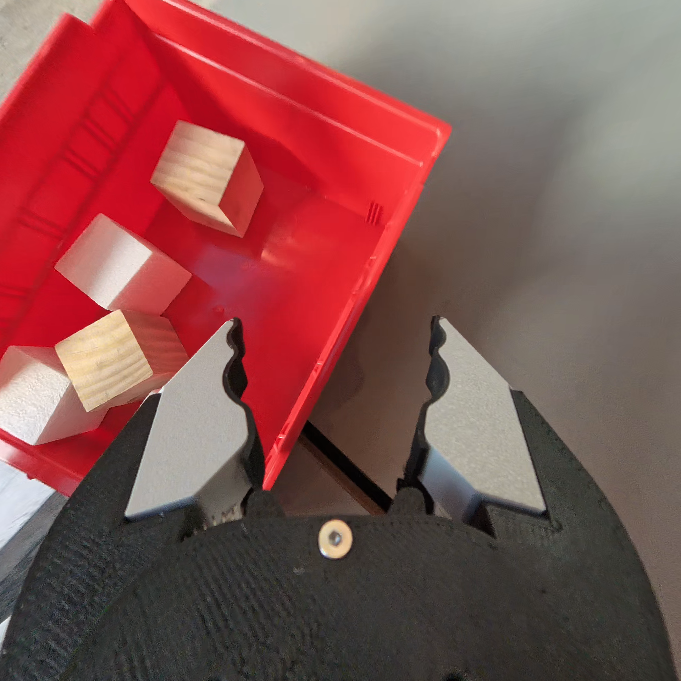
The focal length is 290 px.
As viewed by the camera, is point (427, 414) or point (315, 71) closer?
point (427, 414)

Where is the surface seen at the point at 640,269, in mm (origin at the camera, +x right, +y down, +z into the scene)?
(255, -60, 243)

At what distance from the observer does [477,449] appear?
0.070m

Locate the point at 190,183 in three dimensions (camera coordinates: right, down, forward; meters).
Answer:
(-0.103, -0.108, 0.196)

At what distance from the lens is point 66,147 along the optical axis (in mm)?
175

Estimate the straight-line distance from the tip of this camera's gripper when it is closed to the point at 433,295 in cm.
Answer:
12.5

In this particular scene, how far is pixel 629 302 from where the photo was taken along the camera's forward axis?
24.1 centimetres

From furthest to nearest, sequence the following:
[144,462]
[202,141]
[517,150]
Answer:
[517,150] → [202,141] → [144,462]

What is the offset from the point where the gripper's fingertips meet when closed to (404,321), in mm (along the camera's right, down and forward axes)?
(56, -3, 90)

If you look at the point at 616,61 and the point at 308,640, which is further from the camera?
the point at 616,61

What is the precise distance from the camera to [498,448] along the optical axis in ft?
0.230

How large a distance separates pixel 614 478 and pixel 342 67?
42.2 centimetres

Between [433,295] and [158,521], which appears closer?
[158,521]

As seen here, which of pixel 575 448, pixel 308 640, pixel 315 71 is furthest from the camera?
pixel 575 448

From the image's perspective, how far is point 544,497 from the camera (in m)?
0.060

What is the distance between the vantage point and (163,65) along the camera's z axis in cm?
19.6

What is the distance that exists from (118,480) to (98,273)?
0.187 metres

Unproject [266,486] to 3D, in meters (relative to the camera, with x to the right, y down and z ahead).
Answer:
(-0.037, 0.073, 0.143)

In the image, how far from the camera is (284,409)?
9.16 inches

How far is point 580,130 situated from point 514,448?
0.330 meters

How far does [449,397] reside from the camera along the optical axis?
8.5cm

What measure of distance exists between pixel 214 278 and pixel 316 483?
190 millimetres

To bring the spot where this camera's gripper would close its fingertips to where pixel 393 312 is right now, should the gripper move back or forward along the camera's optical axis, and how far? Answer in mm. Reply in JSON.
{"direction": "forward", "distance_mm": 90}

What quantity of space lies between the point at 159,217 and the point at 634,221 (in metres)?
0.410

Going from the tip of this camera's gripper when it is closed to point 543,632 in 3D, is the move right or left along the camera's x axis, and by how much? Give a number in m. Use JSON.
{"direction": "right", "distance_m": 0.030}

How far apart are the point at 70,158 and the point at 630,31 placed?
1.557 feet

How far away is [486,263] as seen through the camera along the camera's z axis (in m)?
0.246
